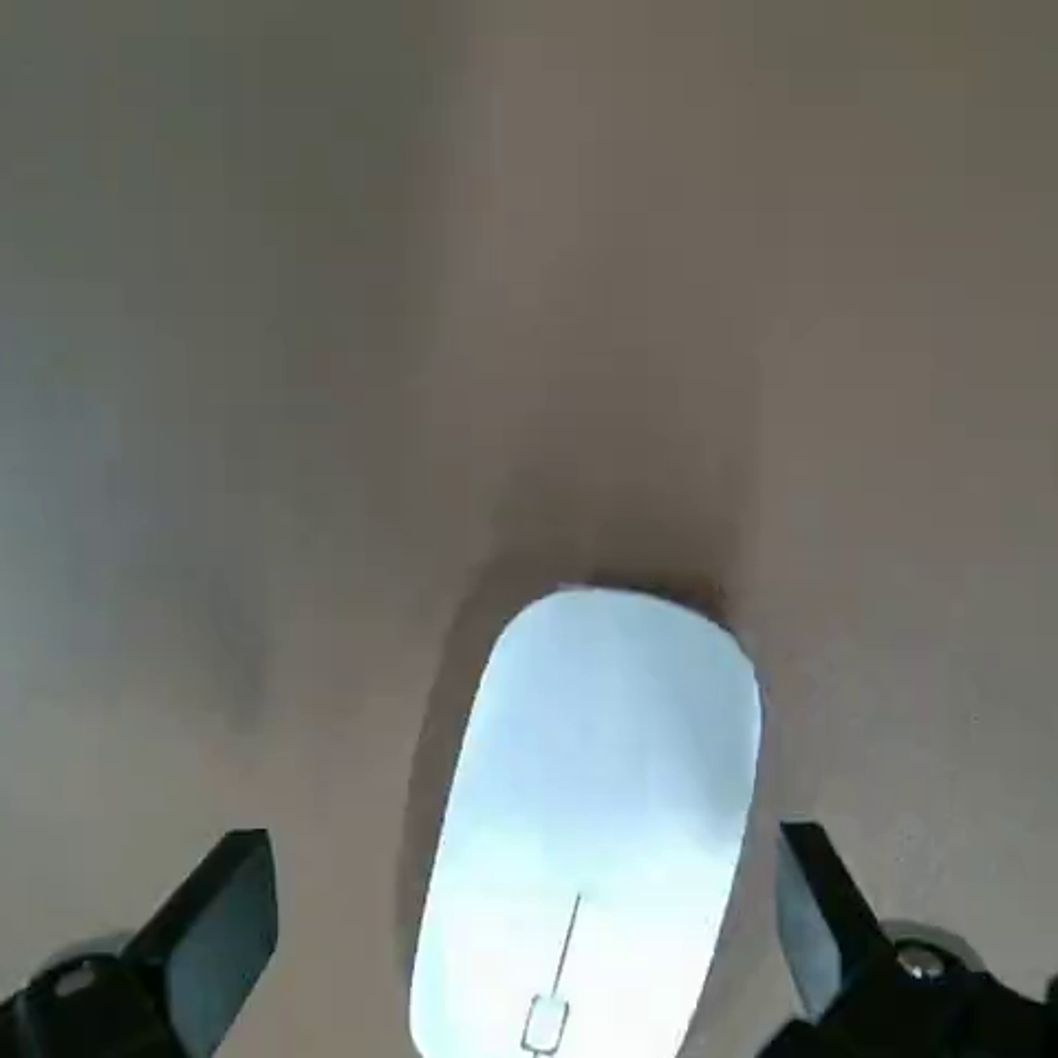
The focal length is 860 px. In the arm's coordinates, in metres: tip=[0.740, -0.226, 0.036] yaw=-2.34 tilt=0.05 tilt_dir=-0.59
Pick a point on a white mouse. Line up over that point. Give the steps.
White mouse: at (585, 814)
Where the gripper would land: (535, 819)
Error right in the picture ≈ 0.009 m
Error up in the picture ≈ 0.001 m
Picture right, in the arm's axes = (cos(yaw), sin(yaw)) = (cos(-2.34), sin(-2.34)) = (-0.696, -0.718)
Picture up, in the arm's axes = (-sin(yaw), cos(yaw)) = (0.718, -0.696)
Move = error right · picture right + error up · picture up = 0.009 · (-0.696, -0.718) + 0.001 · (0.718, -0.696) = (-0.006, -0.007) m
Goal = tip + move = (0.740, -0.226) + (-0.006, -0.007) = (0.734, -0.233) m
Distance to move = √((-0.006)² + (-0.007)²) = 0.009 m
Lined up to begin with (within 0.02 m)? 0.009 < 0.02, so yes
